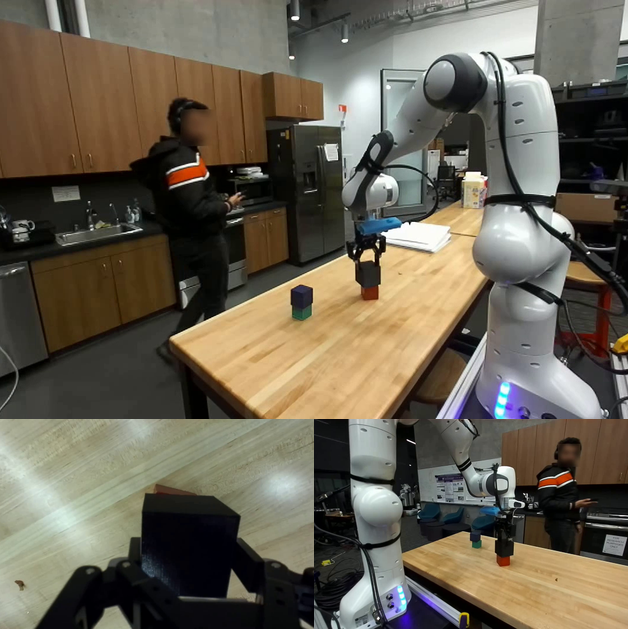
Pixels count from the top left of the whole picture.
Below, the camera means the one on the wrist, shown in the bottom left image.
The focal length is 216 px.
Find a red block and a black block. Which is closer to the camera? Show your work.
Red block: pixel (172, 489), depth ≈ 25.2 cm
Black block: pixel (191, 536), depth ≈ 14.0 cm
Compare the depths: 14.0 < 25.2
Closer to the camera: black block
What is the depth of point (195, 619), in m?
0.073
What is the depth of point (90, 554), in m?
0.291
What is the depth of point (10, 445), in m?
0.252
